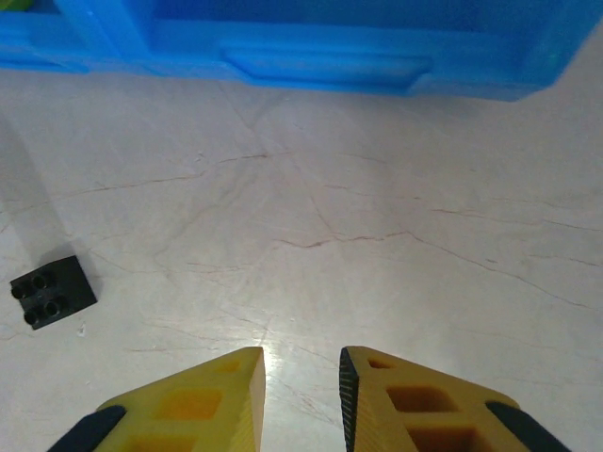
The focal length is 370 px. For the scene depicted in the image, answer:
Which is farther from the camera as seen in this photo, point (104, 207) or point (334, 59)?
point (104, 207)

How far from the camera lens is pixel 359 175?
18.7 cm

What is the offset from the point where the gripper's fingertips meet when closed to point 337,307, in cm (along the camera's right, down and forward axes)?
(2.0, 0.8, 10.6)

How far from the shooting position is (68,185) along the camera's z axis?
21.7 cm

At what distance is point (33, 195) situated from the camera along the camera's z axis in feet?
0.730

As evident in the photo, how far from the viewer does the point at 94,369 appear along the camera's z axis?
9.20 inches

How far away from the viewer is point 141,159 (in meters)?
0.206

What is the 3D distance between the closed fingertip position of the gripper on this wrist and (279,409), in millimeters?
141

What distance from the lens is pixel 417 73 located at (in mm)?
128

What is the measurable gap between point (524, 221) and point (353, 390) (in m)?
0.144

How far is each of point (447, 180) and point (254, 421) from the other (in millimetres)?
146

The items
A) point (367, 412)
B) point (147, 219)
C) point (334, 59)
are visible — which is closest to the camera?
point (367, 412)

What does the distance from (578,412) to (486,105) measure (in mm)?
159

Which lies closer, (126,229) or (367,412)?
(367,412)

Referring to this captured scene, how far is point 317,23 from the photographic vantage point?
176mm

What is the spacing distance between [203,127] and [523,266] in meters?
0.177

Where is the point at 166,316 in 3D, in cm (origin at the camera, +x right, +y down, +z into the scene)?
(-7.7, 5.3, 21.9)

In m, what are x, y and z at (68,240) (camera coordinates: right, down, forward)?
(-0.139, 0.008, 0.223)

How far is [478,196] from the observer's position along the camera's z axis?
0.583 ft

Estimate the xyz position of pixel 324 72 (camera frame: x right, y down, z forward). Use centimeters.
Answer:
(1.1, -6.2, 14.9)

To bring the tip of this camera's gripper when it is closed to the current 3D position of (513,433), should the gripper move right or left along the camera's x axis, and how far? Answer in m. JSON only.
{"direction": "right", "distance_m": 0.031}

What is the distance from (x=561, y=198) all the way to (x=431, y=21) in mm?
102

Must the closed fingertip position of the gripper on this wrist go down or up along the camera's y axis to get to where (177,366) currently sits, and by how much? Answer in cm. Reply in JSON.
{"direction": "down", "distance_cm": 4.9}

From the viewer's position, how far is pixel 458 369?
19.2 centimetres

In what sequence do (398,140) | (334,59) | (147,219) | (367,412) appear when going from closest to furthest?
(367,412), (334,59), (398,140), (147,219)

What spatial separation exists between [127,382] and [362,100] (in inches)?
8.55

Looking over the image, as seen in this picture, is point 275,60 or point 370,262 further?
point 370,262
